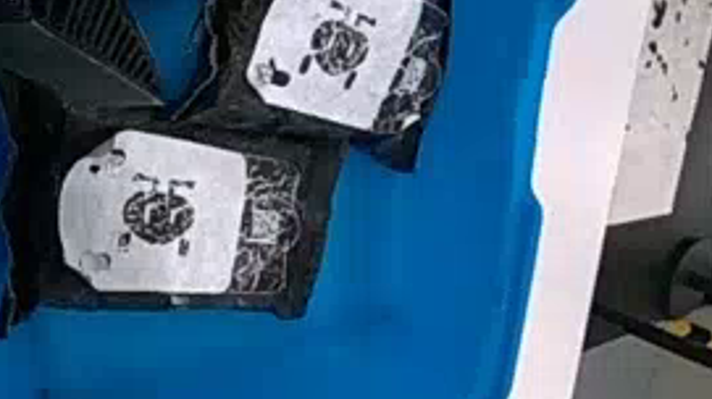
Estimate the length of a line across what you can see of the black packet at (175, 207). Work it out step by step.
Actual size ≈ 12.2 cm
Edges: (1, 204), (329, 211)
Size in pixels = √((329 − 1)² + (211 − 204)²) = 328 px
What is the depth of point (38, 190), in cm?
18.0
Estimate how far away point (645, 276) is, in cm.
207.9
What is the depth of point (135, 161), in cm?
18.7
